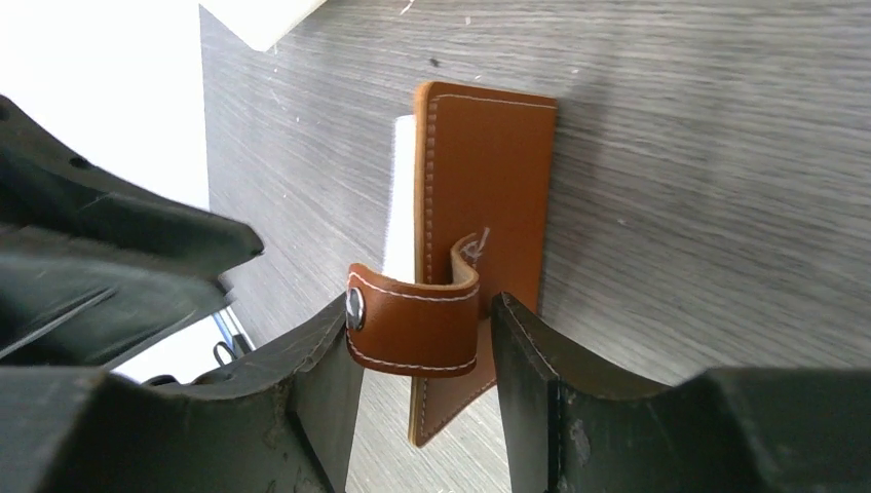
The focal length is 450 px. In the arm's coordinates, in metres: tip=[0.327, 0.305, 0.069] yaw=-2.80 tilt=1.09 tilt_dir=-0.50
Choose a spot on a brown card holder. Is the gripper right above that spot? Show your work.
Brown card holder: at (418, 324)
Going straight down, the gripper lands at: (533, 276)
Error right in the picture ~ 0.028 m (as if seen from straight overhead; perspective puts the point's pixel left of the landing spot)
Error up in the picture ~ 0.003 m
Picture right, in the arm's axes = (cos(yaw), sin(yaw)) = (cos(-2.80), sin(-2.80)) = (-0.942, -0.335)
Picture up, in the arm's axes = (-sin(yaw), cos(yaw)) = (0.335, -0.942)
Move = error right * picture right + error up * picture up = 0.028 * (-0.942, -0.335) + 0.003 * (0.335, -0.942) = (-0.025, -0.012) m
Goal = tip + move = (0.327, 0.305) + (-0.025, -0.012) = (0.302, 0.293) m
Length of the move = sqrt((-0.025)**2 + (-0.012)**2) = 0.028 m
Lined up (within 0.02 m)? 0.028 >= 0.02, so no
